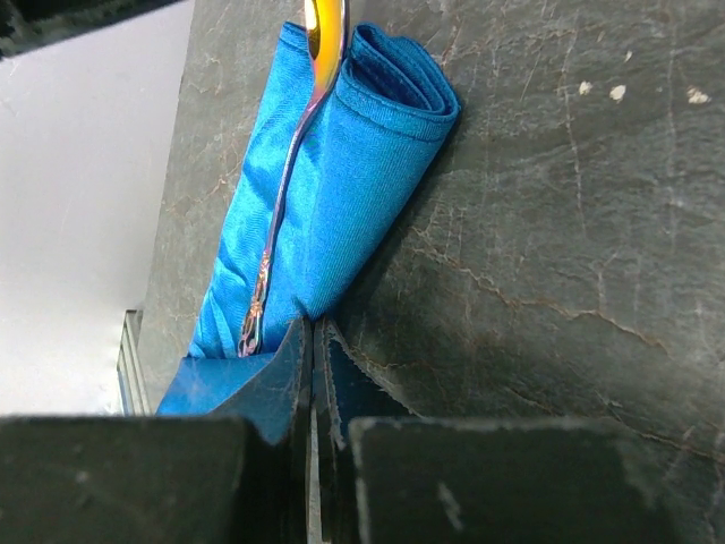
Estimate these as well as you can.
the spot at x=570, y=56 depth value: 10.3 cm
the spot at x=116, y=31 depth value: 43.4 cm
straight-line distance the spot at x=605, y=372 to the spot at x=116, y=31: 50.0 cm
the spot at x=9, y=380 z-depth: 51.1 cm
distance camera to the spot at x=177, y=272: 36.3 cm
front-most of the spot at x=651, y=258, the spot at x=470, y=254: The spot at x=651, y=258
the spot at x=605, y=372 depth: 9.2 cm
